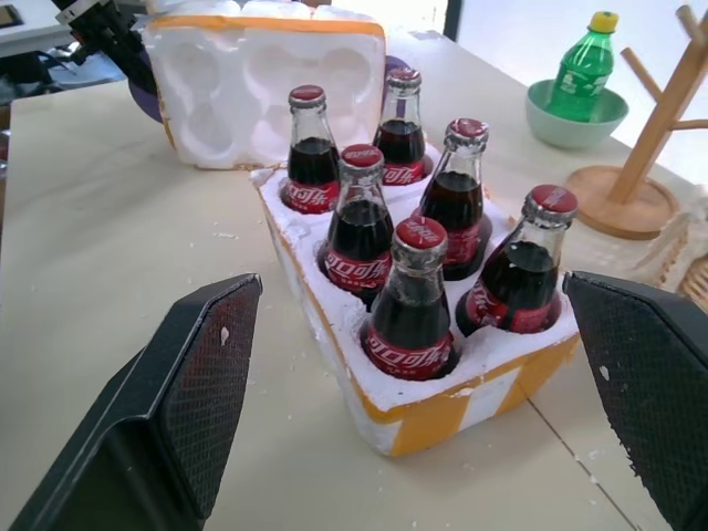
### What's the z-distance of the surface at (144, 392) from the camera? Roughly is fine.
Approximately 60 mm

### closer to camera: the surface at (394, 367) or the surface at (685, 374)?
The surface at (685, 374)

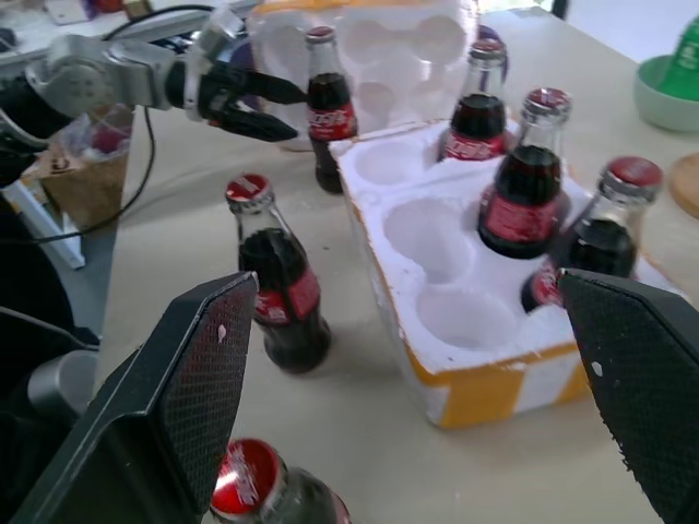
### What's the z-distance of the surface at (671, 394) from the camera? Roughly is fine.
Approximately 65 mm

### closer to camera: the surface at (417, 75) or the surface at (449, 447)?
The surface at (449, 447)

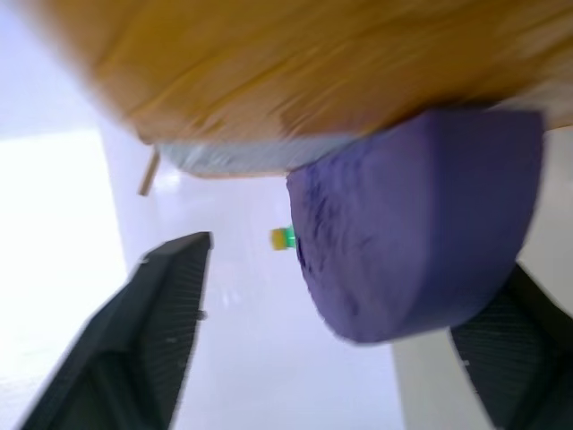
### What's the z-distance of the surface at (162, 266) from the camera? Roughly is fine.
Approximately 75 mm

